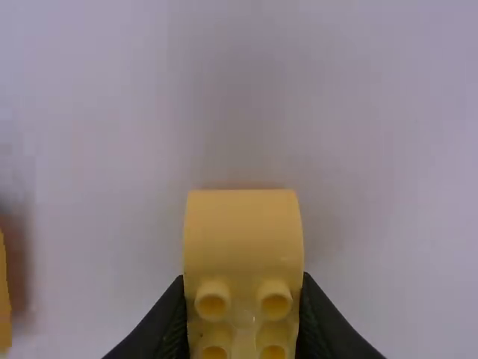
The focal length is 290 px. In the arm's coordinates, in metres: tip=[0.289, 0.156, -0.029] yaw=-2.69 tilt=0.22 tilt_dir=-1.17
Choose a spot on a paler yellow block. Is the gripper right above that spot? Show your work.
Paler yellow block: pixel (244, 242)
Going straight down, the gripper lands at: (241, 290)
Offset right in the picture ≈ 0.001 m
Offset up in the picture ≈ 0.023 m
Picture right, in the arm's axes = (cos(yaw), sin(yaw)) = (cos(-2.69), sin(-2.69)) = (-0.900, -0.436)
Picture up, in the arm's axes = (-sin(yaw), cos(yaw)) = (0.436, -0.900)
Move = offset right × picture right + offset up × picture up = 0.001 × (-0.900, -0.436) + 0.023 × (0.436, -0.900) = (0.009, -0.021) m
New position = tip + move = (0.289, 0.156) + (0.009, -0.021) = (0.298, 0.135) m
Distance to move = √(0.009² + (-0.021)²) = 0.023 m
Lined up (within 0.02 m)? 0.023 ≥ 0.02, so no
